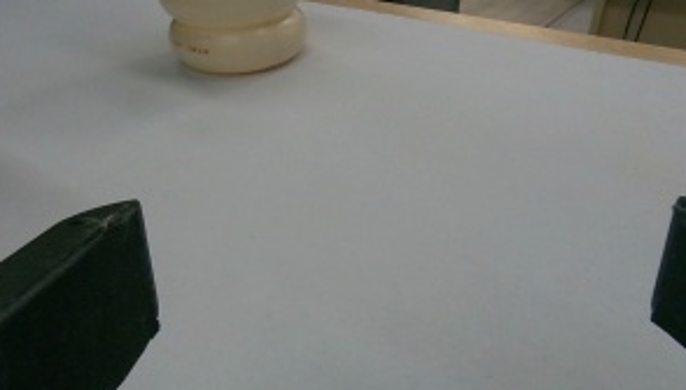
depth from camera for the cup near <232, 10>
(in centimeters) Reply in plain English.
The z-distance from the camera to the cup near <232, 10> is 34.7 cm.

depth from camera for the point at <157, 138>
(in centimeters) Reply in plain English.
The z-distance from the camera to the point at <157, 138> is 30.5 cm.

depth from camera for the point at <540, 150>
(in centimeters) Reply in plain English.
The z-distance from the camera to the point at <540, 150> is 27.3 cm.

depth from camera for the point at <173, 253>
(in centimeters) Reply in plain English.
The z-distance from the camera to the point at <173, 253> is 22.0 cm.

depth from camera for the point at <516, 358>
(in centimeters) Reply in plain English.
The z-distance from the camera to the point at <516, 358> is 16.5 cm.

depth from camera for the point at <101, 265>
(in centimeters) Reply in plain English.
The z-distance from the camera to the point at <101, 265> is 7.5 cm.

